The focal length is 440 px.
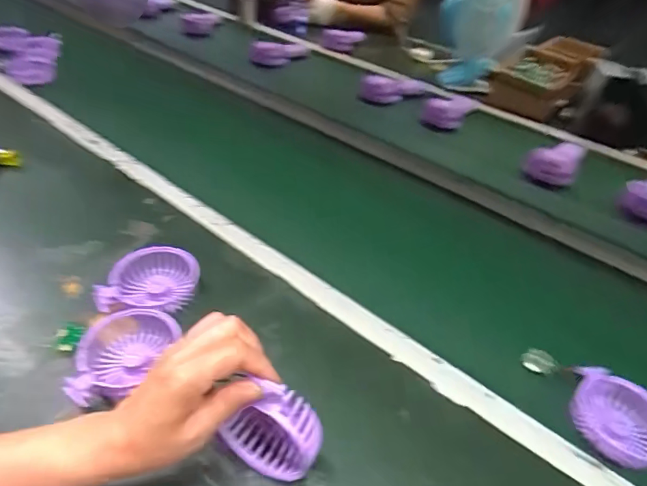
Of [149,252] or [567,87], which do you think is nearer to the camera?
[149,252]

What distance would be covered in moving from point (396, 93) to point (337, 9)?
656 millimetres

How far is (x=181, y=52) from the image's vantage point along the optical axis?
1.233m

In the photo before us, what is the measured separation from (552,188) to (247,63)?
0.826 metres

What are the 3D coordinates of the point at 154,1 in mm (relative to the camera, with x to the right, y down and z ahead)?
(-533, -763, 1397)

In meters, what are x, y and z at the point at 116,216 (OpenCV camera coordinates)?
(-0.292, -0.038, 0.625)

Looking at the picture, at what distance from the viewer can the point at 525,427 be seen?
0.436m

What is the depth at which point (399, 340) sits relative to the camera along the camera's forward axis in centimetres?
50.1

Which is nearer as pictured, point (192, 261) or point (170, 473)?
point (170, 473)

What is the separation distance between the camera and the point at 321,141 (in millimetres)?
1009

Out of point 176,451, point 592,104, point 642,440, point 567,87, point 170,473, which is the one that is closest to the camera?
point 176,451

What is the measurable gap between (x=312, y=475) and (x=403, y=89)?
929 millimetres

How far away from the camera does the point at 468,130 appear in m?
0.961

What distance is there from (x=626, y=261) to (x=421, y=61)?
93.9cm

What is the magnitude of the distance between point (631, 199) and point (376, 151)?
0.461 meters

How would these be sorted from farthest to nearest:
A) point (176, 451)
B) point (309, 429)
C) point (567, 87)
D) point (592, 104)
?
point (567, 87) → point (592, 104) → point (309, 429) → point (176, 451)

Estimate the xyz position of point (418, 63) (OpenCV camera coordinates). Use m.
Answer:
(0.288, -0.545, 1.347)

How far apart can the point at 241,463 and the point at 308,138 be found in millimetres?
768

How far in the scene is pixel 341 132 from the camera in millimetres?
906

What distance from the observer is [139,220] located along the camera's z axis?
0.620 metres

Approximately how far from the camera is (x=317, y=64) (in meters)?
1.228

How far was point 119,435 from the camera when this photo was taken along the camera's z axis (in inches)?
12.00

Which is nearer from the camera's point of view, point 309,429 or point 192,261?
point 309,429
